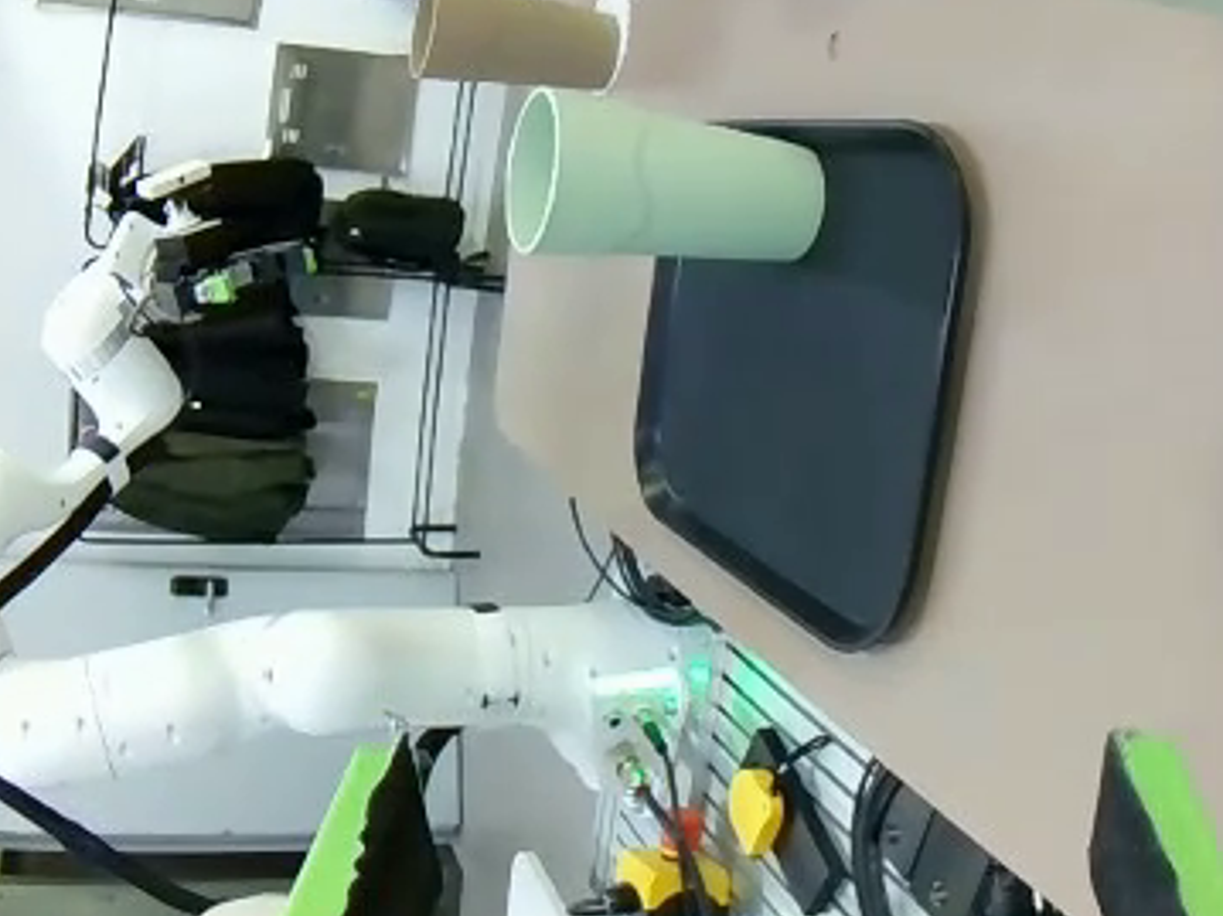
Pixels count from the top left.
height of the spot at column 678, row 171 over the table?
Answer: approx. 4 inches
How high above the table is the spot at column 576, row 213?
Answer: approx. 6 inches
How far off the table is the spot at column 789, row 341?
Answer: approx. 0 inches
